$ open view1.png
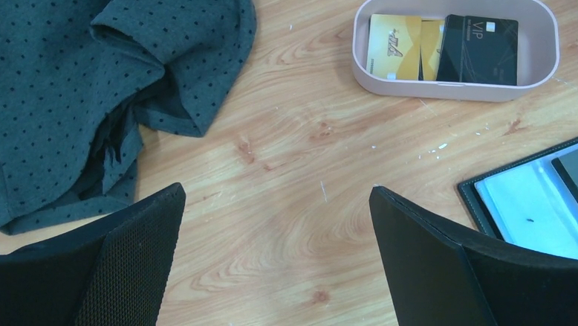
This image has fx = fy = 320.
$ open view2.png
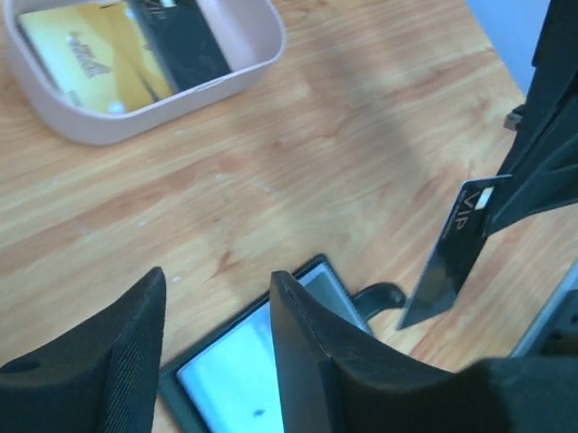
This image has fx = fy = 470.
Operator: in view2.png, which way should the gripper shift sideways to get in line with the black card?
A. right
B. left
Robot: B
